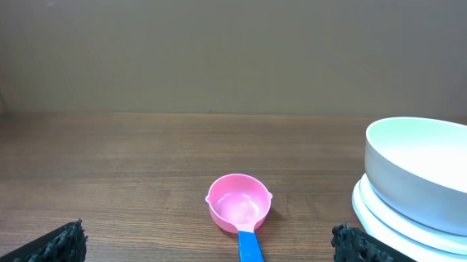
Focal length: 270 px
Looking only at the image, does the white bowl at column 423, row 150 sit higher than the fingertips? yes
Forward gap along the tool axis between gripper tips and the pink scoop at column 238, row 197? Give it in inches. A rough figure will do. 9 inches
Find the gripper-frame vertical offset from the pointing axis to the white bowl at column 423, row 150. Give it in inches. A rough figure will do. down by 3 inches
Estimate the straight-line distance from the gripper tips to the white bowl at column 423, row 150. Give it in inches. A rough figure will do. 14 inches
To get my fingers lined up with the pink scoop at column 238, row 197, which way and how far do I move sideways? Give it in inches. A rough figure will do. right by 1 inch
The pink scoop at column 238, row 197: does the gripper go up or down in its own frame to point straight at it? down
